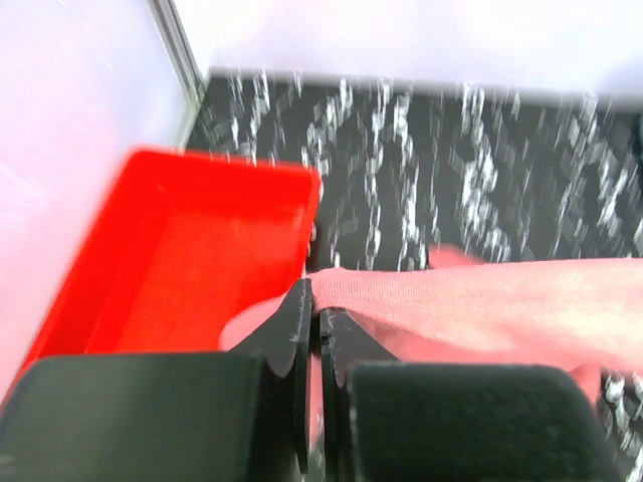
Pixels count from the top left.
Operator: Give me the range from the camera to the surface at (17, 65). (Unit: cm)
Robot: 39.9 cm.
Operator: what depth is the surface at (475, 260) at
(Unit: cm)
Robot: 58.1 cm.
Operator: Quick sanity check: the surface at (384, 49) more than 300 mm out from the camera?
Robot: Yes.
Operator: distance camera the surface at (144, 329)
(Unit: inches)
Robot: 21.0 in.
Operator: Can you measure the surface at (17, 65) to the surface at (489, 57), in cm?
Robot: 68.3 cm.
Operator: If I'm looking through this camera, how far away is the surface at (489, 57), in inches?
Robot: 26.7 in.
